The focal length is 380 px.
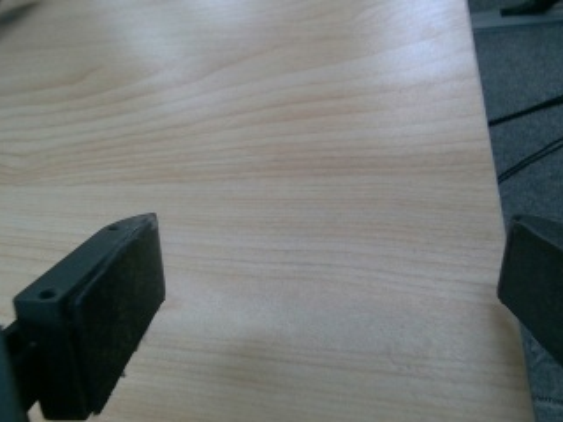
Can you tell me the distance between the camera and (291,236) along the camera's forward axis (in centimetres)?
12.6

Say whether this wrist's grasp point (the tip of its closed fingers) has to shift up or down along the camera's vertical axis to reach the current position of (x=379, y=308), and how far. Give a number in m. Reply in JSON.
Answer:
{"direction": "down", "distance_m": 0.021}

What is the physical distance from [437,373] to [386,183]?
0.198ft

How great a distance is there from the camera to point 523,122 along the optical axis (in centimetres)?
103.7

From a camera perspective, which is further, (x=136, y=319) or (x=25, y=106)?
(x=25, y=106)

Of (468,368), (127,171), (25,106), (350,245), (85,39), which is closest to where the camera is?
(468,368)

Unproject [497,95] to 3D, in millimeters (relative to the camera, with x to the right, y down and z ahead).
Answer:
(646, -345, 1108)

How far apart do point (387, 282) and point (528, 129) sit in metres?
1.150

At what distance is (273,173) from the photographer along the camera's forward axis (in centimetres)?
14.3

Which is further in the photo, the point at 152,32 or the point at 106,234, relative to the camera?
the point at 152,32

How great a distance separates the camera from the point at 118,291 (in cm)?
7.5

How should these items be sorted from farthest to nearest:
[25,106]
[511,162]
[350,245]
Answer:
[511,162]
[25,106]
[350,245]

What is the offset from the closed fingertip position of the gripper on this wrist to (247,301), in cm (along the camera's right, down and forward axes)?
(-2.5, 2.1, 0.6)

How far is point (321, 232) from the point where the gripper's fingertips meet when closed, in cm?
1.2

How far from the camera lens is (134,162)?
0.546 feet

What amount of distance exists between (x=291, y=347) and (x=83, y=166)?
12.8 centimetres

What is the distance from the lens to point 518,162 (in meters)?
0.978

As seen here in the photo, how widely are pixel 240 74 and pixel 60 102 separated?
103 millimetres

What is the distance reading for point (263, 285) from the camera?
11.9 cm

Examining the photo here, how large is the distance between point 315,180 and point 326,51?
0.241 ft

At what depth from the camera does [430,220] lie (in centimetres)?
11.5

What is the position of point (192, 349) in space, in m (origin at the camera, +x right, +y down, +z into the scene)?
(-0.026, 0.041, 0.114)

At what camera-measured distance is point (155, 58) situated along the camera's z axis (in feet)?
0.683

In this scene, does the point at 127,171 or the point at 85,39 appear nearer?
the point at 127,171

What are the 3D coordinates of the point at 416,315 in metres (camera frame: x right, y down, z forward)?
(0.036, 0.028, 0.102)

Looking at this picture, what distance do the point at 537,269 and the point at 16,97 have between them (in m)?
0.263

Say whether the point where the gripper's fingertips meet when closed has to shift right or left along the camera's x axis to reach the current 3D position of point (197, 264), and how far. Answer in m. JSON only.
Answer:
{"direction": "left", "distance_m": 0.042}
